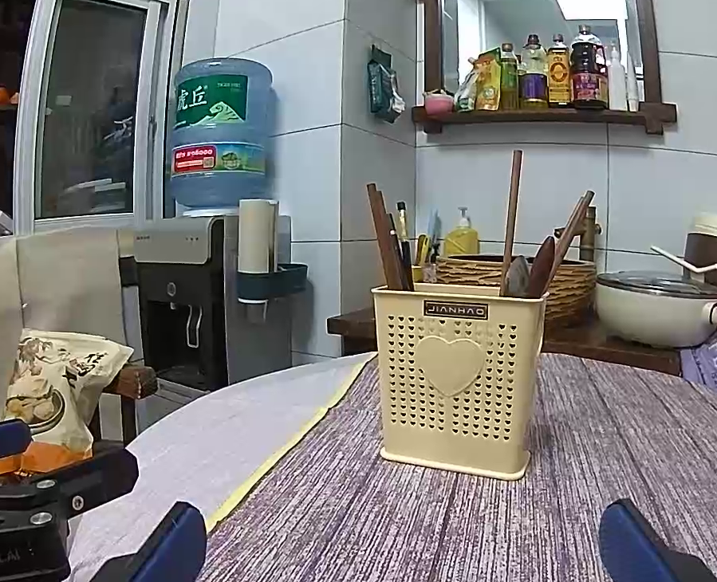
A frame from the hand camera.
Q1. What is the depth value of the wooden spoon at (539, 266)? Give it in centimetres.
A1. 35.9 cm

Q2. Need depth of point (248, 222) from the camera. Give it in centimetres.
A2. 107.6 cm

Q3. Could you check which is nearer to the camera, point (315, 12) or point (657, 292)?
A3. point (657, 292)

Q4. Identify the one closer to the camera: point (34, 351) or point (693, 176).
A4. point (34, 351)

Q5. the depth at point (80, 290)? Give it in centimetres.
A5. 111.4 cm

Q6. Please verify whether the lens is less than 200 cm from point (665, 119).
A6. yes

